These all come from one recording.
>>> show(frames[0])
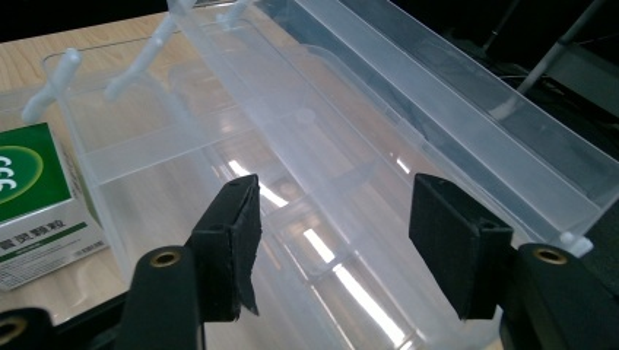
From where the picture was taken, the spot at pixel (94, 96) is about 38.0 cm away.
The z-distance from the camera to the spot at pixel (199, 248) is 6.8 cm.
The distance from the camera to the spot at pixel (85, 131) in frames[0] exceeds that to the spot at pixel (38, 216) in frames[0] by 13.4 cm.
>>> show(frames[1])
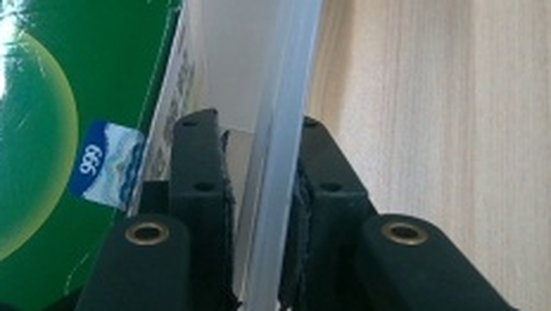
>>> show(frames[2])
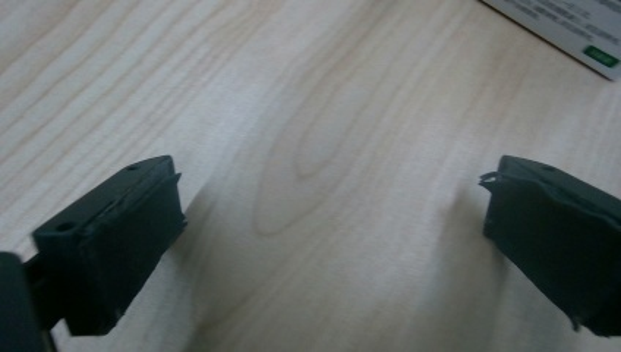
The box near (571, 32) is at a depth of 11.8 cm.
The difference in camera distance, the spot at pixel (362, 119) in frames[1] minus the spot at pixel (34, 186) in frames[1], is 3.1 cm.
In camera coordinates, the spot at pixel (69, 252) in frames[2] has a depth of 5.4 cm.
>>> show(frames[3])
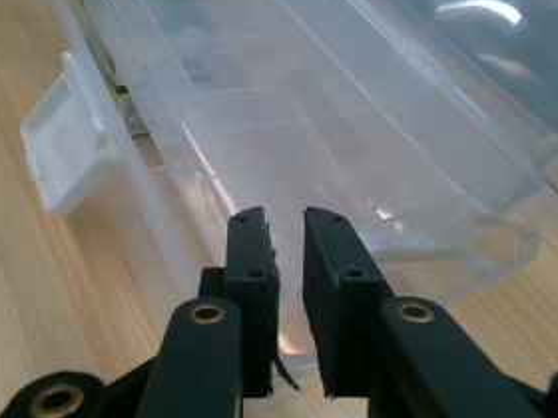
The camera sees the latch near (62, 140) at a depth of 23.0 cm.
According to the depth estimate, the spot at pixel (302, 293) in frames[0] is 27.8 cm from the camera.
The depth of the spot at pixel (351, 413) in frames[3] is 24.8 cm.
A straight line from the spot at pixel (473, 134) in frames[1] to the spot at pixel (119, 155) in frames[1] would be 12.3 cm long.
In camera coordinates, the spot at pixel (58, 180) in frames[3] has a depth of 22.2 cm.
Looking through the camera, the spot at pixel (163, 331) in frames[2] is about 9.1 cm away.
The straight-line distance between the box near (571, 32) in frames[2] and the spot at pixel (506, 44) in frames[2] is 2.2 cm.
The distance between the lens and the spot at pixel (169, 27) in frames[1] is 17.7 cm.
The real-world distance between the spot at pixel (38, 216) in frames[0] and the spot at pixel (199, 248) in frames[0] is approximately 21.6 cm.
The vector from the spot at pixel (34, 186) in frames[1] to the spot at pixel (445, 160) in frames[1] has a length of 13.8 cm.
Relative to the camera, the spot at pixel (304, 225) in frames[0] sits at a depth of 31.9 cm.
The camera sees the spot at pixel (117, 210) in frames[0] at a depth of 30.0 cm.
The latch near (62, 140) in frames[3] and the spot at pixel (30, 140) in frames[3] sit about 2.4 cm from each other.
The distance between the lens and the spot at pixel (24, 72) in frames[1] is 16.7 cm.
